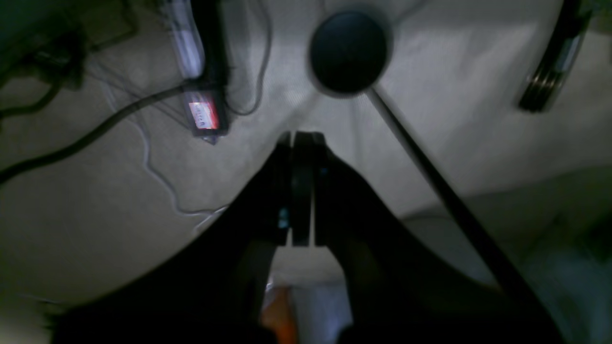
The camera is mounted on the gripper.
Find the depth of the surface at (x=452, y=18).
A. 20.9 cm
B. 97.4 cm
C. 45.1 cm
A.
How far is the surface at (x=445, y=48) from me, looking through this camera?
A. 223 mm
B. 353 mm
A.
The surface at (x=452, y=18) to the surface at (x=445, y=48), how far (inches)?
0.9 in
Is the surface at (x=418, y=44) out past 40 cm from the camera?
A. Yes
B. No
B.
